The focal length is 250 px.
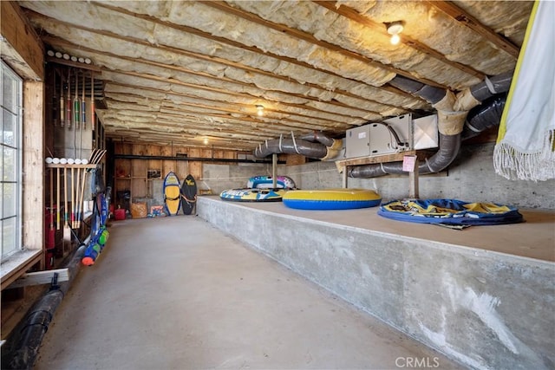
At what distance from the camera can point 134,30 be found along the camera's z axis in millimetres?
1863

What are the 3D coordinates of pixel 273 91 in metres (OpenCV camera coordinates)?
(-0.05, -1.19, 3.11)

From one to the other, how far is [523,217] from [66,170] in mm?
4507

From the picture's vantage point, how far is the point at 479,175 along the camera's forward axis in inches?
150

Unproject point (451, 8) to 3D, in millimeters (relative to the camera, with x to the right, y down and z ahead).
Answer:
(1135, -1154, 1600)

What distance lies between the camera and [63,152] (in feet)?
7.47

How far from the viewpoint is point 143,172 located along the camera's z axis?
23.6ft

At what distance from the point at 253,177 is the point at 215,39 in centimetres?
668

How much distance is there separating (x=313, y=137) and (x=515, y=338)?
456 centimetres

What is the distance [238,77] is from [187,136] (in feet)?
12.2

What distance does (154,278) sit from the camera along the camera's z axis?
2494 mm

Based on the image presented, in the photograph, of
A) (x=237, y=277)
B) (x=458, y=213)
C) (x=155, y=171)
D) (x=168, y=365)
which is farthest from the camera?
(x=155, y=171)

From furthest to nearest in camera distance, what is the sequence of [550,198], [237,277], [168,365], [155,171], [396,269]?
[155,171] > [550,198] > [237,277] > [396,269] > [168,365]

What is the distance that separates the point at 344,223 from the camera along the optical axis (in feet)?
7.35

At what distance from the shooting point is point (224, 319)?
5.81ft

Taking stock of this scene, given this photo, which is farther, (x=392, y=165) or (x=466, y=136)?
(x=392, y=165)

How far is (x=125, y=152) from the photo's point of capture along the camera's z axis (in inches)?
274

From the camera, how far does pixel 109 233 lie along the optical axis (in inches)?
186

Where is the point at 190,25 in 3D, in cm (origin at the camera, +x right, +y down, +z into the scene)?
(-64, -117, 179)

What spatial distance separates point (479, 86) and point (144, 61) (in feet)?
11.3

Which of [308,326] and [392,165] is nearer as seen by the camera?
[308,326]

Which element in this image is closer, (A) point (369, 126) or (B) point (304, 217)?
(B) point (304, 217)

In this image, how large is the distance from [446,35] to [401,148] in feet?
7.15
